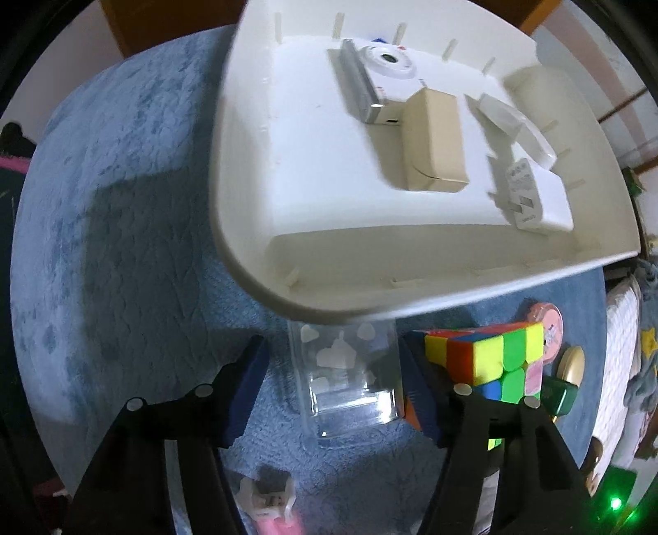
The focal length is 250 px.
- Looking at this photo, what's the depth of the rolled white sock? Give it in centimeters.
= Rolled white sock not visible.
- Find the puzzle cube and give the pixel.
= (485,358)
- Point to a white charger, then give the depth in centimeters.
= (535,198), 13.0 centimetres
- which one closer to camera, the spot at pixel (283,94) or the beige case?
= beige case
